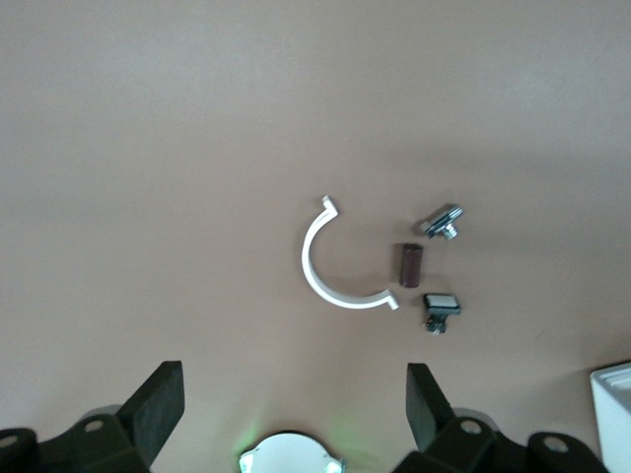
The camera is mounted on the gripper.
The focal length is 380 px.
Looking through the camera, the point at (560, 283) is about 58 cm away.
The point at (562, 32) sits 47 cm from the camera.
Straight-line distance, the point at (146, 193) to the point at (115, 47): 19 cm.
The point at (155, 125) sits 52 cm from the camera.
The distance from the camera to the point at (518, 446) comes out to 11 cm.
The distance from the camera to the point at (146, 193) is 55 cm.
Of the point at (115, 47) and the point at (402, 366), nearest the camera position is the point at (115, 47).
